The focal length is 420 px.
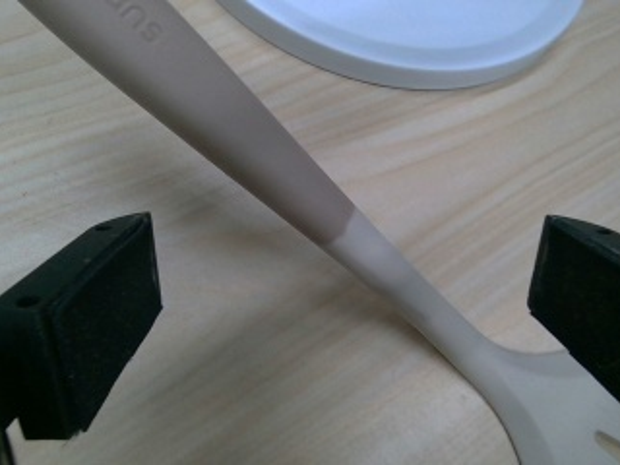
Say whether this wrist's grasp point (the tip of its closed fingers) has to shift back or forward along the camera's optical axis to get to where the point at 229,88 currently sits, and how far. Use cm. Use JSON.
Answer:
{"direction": "back", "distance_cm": 3.3}

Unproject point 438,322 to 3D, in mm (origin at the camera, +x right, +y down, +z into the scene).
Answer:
(41, 29, 134)

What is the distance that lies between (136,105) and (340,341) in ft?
0.358

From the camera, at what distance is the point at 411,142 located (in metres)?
0.167

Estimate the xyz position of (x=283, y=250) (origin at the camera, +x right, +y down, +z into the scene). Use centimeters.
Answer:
(-0.9, 0.6, 14.3)

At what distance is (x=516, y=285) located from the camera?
0.510 feet

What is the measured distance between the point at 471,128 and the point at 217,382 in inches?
5.47

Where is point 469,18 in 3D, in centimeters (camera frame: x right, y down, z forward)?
(7.0, -9.3, 18.1)

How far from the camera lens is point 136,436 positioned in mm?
119

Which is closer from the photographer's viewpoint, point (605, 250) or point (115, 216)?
point (605, 250)

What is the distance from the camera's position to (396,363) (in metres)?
0.138

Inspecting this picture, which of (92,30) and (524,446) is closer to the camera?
(92,30)

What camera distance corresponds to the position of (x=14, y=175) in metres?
0.135

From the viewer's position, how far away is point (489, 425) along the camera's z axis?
0.137m

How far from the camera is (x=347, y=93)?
0.169m

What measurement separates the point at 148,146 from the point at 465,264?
0.121m

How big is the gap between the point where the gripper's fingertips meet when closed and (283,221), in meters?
0.041

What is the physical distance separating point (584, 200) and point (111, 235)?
18.0 centimetres

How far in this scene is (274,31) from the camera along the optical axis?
165 millimetres

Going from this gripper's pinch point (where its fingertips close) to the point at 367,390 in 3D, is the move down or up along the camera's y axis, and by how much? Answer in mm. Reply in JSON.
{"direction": "down", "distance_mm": 48}

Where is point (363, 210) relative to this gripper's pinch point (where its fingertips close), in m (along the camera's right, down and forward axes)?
(0.008, -0.010, 0.042)

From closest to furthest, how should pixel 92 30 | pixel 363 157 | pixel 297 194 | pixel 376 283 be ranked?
pixel 92 30, pixel 297 194, pixel 376 283, pixel 363 157

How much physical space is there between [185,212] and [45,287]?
78 mm

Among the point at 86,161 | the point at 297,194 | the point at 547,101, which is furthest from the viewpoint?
the point at 547,101

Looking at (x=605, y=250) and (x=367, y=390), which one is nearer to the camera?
(x=605, y=250)

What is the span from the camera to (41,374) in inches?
2.41

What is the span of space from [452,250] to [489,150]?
50 mm
